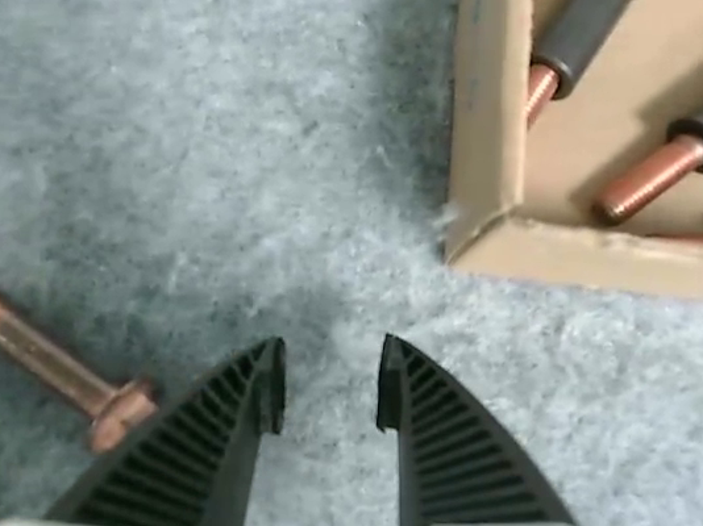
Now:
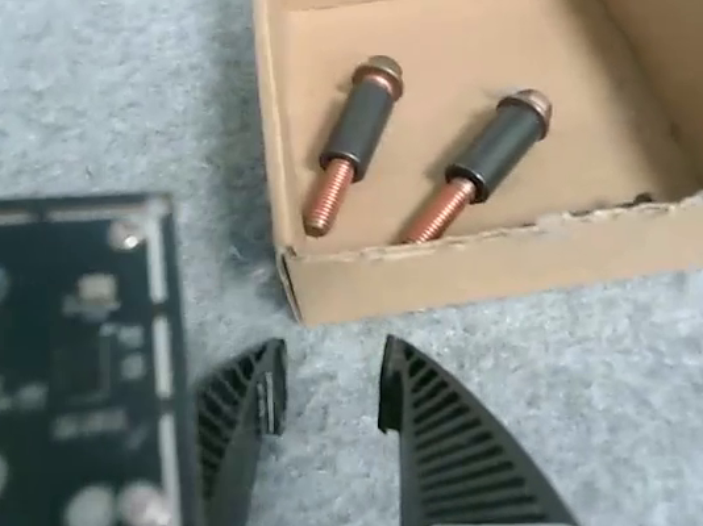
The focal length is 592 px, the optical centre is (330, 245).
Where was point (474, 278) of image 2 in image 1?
[695, 282]
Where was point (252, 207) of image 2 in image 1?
[411, 97]
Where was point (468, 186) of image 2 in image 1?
[702, 148]
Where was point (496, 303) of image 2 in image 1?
[681, 303]
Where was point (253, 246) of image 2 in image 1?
[404, 151]
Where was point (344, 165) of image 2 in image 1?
[548, 75]
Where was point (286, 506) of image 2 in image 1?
[392, 476]
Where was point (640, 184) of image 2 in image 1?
out of view
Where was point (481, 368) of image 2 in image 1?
[644, 377]
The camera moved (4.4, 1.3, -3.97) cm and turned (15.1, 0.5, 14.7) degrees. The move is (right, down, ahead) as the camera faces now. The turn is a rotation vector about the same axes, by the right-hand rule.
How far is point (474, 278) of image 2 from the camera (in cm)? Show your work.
Same point in image 1: (695, 282)
Lens distortion: small
With the camera's turn undone = (695, 282) rotated by (-15.1, -0.5, -14.7) degrees = (717, 344)
Shift in x = 717 - 474 = 243 px
Pixels from centre = 717 - 330 = 387 px
Depth = (focal length * move right - pixels from centre * move ahead) / shift = (592 * 4.4 - 387 * (-3.97)) / 243 = (2604.8 - (-1536.39)) / 243 = 4141.19 / 243 = 17.0 cm
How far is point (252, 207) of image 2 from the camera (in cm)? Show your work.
Same point in image 1: (411, 97)
Lens distortion: small
With the camera's turn undone = (411, 97) rotated by (-15.1, -0.5, -14.7) degrees = (384, 240)
Shift in x = 384 - 252 = 132 px
Pixels from centre = 384 - 330 = 54 px
Depth = (focal length * move right - pixels from centre * move ahead) / shift = (592 * 4.4 - 54 * (-3.97)) / 132 = (2604.8 - (-214.38)) / 132 = 2819.18 / 132 = 21.4 cm
